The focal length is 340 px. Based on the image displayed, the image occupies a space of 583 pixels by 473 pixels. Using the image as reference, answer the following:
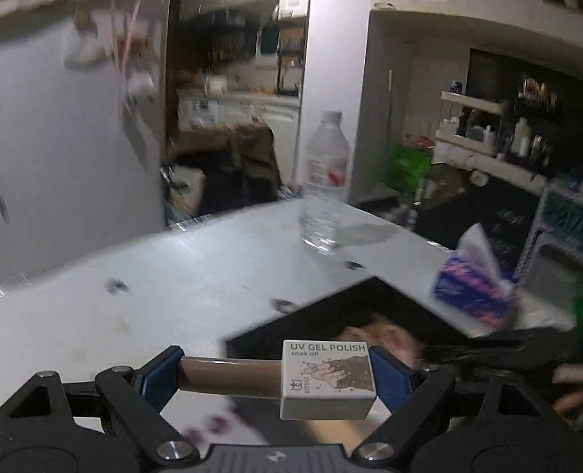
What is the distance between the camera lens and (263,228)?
606 mm

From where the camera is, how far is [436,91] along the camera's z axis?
1.813 m

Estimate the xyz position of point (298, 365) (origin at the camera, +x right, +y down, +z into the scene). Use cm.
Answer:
(0.3, 5.1, 12.8)

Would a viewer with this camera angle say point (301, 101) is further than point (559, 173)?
Yes

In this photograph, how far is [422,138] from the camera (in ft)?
6.299

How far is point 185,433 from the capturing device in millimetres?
236

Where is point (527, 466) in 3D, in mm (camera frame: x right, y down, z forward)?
(47, 43, 43)

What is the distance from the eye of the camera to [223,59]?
2.969 metres

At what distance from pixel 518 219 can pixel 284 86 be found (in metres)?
1.885

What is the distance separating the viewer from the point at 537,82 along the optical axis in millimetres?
1154

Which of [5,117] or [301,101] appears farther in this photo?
[301,101]

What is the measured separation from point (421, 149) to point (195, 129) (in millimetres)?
1357

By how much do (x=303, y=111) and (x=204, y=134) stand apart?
101.7cm

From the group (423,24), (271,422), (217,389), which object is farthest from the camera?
(423,24)

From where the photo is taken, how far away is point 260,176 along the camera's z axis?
130.7 cm

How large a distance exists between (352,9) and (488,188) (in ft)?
3.756

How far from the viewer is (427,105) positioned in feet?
6.203

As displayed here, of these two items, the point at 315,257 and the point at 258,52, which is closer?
the point at 315,257

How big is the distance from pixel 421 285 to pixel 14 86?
1113 millimetres

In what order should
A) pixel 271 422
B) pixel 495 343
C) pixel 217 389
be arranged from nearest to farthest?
pixel 217 389 → pixel 271 422 → pixel 495 343

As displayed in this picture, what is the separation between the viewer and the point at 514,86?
1385mm

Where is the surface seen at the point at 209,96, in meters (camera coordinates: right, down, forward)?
(-0.650, -1.153, 2.567)

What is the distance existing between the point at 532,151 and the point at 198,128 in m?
1.375
